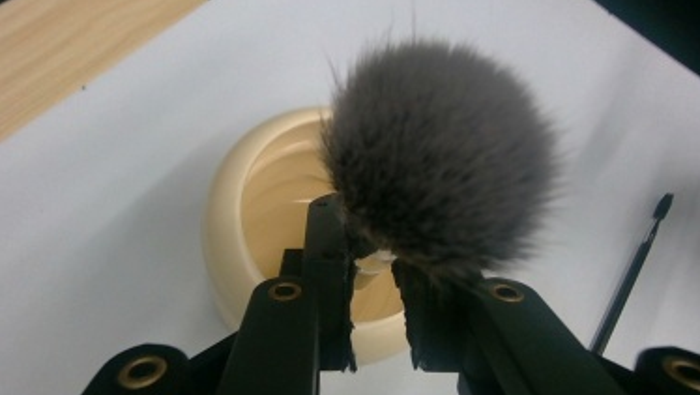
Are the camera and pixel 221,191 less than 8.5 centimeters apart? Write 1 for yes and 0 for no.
0
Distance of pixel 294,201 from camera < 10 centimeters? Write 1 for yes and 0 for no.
0
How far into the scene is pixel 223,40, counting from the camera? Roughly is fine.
28 centimeters.
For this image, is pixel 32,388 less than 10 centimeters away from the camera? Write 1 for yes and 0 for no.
0
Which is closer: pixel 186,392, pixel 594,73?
Pixel 186,392.
